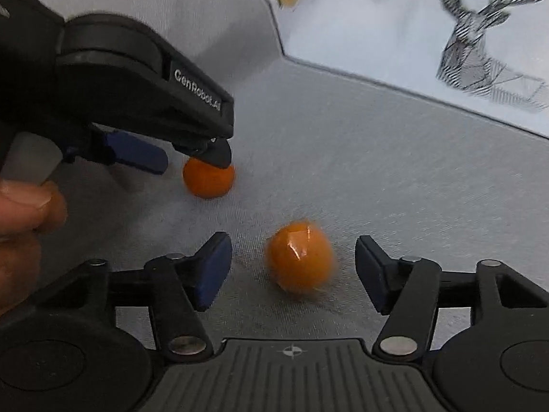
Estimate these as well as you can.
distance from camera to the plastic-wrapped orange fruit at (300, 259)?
18.5 centimetres.

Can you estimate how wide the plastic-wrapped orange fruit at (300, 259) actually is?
3.7 centimetres.

